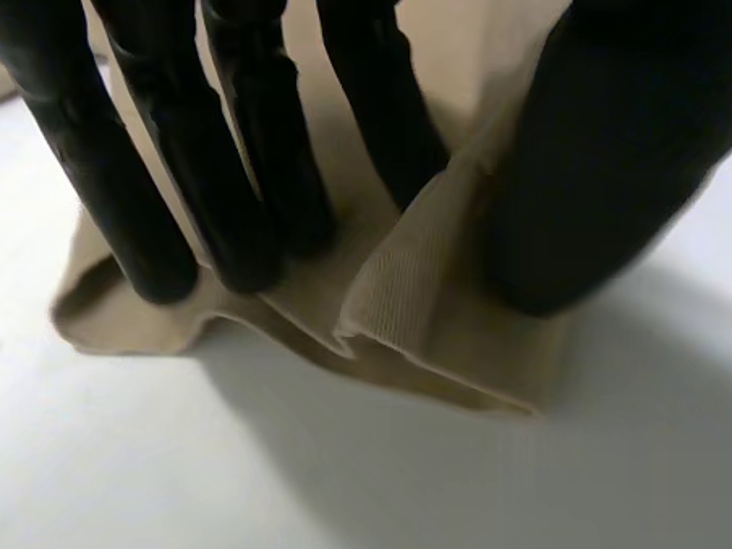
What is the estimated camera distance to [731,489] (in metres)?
0.152

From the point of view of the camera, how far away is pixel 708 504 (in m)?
0.151

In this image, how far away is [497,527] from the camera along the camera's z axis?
16.0 centimetres

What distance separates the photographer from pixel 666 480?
0.157m

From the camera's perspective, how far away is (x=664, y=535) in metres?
0.150
